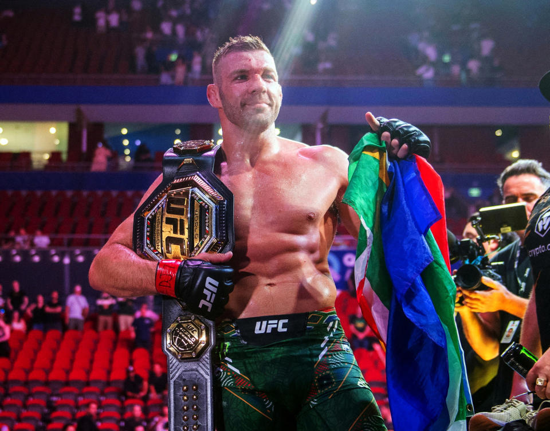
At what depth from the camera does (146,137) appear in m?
16.1

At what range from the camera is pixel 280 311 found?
2016 millimetres

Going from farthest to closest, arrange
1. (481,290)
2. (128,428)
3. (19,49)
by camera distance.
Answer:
(19,49)
(128,428)
(481,290)

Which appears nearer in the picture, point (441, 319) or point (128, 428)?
point (441, 319)

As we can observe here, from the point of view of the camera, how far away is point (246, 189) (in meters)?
2.22

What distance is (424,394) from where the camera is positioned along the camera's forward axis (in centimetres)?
202

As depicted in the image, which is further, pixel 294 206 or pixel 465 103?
pixel 465 103

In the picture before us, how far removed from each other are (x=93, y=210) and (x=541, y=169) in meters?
9.98

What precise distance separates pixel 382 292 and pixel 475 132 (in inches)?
580

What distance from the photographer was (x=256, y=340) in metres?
2.01

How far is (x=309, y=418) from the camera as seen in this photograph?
1.95 metres

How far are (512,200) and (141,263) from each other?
100 inches

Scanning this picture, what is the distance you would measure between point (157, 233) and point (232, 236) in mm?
272

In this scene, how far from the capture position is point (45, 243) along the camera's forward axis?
10.5m

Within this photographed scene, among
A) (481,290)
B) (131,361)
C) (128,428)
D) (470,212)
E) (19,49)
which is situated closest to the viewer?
(481,290)

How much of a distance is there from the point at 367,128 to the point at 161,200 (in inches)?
502

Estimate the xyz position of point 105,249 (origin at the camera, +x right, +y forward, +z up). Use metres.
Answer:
(-0.61, 2.14, -0.12)

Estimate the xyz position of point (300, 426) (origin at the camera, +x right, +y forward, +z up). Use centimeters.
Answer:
(8, 197, -70)

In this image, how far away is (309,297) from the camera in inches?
80.5

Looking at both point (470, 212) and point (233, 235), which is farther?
point (470, 212)

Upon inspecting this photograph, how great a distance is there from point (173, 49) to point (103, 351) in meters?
8.27

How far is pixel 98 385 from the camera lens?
7816 mm

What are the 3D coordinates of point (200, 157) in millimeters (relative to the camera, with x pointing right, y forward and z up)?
(-273, 2172, 213)
